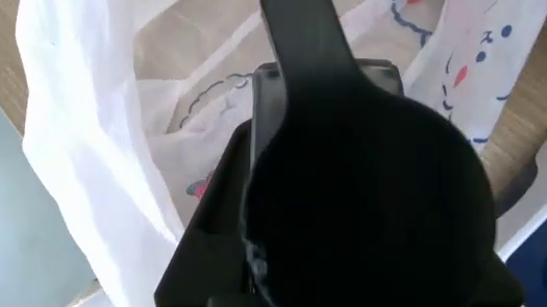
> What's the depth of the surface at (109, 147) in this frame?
roughly 13.0 cm
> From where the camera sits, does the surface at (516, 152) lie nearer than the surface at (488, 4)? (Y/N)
N
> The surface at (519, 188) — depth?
roughly 15.7 cm
